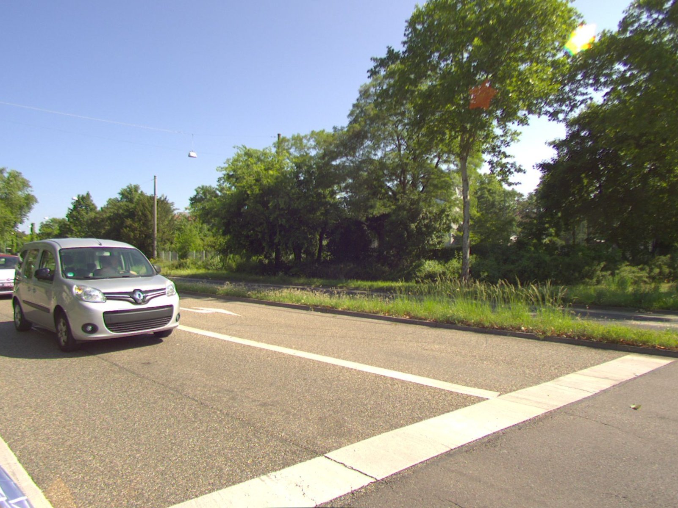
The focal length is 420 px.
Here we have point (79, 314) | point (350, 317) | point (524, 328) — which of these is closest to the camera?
point (79, 314)

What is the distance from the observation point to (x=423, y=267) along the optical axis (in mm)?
22951

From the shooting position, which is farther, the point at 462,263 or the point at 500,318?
the point at 462,263

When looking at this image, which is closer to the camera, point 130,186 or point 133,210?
point 133,210

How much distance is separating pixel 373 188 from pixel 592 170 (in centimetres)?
1178

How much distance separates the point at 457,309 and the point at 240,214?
22606 millimetres

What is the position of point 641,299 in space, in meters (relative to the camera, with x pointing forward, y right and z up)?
(13.65, 9.41, -1.37)

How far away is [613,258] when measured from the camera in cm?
2170

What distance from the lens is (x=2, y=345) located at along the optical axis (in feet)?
22.4

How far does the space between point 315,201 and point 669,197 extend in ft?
60.8

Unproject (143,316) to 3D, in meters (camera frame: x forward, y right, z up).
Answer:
(6.79, -3.21, -1.00)

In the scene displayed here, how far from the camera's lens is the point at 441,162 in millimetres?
29546

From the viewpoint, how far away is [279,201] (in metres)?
25.1

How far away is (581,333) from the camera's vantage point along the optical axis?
709cm

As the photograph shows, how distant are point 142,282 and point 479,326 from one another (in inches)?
243

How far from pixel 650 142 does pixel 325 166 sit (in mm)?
16558

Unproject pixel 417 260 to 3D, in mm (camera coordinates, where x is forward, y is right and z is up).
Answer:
(25770, 4706, -400)

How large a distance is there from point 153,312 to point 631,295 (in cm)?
1462

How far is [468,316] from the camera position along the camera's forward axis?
8.41 m

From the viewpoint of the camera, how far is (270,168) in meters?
28.0

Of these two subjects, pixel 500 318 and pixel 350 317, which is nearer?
pixel 500 318

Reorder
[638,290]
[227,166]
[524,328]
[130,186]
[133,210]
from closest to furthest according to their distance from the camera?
[524,328] < [638,290] < [227,166] < [133,210] < [130,186]

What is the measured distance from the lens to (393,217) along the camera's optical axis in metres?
22.7
